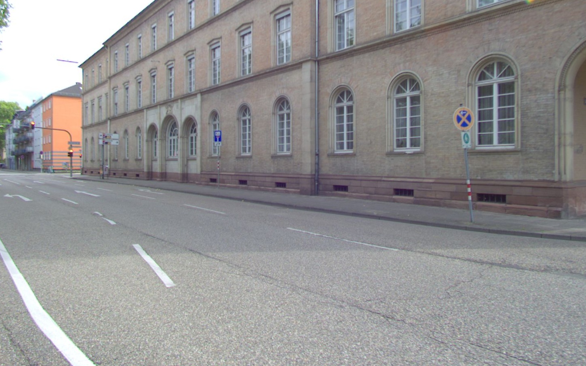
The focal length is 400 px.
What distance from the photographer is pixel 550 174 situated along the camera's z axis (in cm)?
1144

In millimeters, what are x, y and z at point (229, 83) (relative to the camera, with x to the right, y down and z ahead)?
(-3656, -5491, 22617)

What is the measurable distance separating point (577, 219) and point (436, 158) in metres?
4.21

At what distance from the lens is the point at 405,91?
604 inches

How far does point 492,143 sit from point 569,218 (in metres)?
3.17

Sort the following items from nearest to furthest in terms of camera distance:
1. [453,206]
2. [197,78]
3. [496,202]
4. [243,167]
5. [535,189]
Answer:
[535,189] → [496,202] → [453,206] → [243,167] → [197,78]

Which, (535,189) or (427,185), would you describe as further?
(427,185)

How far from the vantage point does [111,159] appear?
130 feet

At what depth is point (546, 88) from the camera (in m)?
11.4

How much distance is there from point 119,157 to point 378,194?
29939 millimetres

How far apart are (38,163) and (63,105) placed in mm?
16472

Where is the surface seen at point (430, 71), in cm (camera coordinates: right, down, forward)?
(463, -368, 1387)

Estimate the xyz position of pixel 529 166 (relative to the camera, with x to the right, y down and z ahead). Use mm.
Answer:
(6592, -475, 11799)

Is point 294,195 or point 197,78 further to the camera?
point 197,78

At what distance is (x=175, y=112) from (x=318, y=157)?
1448 centimetres

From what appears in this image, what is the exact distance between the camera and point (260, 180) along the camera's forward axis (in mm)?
20655

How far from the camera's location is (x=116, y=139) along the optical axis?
37054mm

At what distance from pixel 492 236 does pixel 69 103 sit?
69.3m

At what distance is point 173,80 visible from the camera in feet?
93.4

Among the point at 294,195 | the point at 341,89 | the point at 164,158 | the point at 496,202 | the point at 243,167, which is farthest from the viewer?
the point at 164,158

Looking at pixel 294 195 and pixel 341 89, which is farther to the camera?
pixel 294 195

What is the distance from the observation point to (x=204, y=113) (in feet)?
82.6

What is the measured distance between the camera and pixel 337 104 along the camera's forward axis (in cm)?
1736
